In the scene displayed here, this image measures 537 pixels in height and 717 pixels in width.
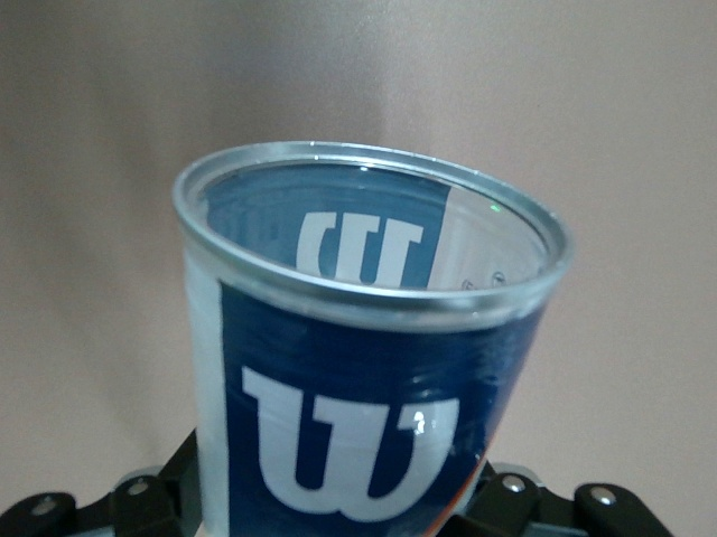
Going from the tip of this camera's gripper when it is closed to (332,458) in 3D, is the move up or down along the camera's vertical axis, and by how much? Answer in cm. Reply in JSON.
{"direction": "up", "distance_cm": 1.9}

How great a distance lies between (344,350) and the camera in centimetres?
8.9

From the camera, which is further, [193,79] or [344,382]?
[193,79]

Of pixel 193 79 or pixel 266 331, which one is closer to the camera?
pixel 266 331

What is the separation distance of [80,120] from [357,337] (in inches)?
7.77

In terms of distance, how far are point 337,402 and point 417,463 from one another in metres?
0.025

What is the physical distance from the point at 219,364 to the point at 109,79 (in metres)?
0.175

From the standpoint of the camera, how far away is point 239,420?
0.325 feet

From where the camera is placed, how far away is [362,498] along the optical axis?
0.301 feet

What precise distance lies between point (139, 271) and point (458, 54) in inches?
7.75

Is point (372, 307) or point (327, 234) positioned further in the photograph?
point (327, 234)

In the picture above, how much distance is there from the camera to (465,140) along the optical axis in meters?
0.224

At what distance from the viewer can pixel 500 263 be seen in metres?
0.159

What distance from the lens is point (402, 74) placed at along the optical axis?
21.6cm

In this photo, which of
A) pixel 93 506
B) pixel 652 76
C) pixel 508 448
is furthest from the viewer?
pixel 508 448

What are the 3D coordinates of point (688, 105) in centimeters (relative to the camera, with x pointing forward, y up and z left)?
(22.9, 8.8, -17.4)

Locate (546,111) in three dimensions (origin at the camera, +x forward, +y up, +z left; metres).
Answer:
(0.225, 0.083, -0.096)

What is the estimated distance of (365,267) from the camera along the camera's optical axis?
0.174 metres

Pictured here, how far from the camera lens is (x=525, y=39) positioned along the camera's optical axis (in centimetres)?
21.8

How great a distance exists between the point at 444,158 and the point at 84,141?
17.7cm

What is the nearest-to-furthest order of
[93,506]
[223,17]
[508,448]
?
[93,506] < [223,17] < [508,448]

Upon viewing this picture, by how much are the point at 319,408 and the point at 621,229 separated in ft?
0.722

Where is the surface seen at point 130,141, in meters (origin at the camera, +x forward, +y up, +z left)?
(0.209, 0.063, 0.112)

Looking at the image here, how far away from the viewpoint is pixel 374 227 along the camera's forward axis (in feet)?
0.557

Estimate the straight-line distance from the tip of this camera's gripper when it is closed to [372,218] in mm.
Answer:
81

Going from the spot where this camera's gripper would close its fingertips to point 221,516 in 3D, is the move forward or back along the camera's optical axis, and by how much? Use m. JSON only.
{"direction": "back", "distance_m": 0.051}

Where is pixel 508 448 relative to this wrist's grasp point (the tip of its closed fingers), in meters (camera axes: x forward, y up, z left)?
(0.096, -0.048, -0.099)
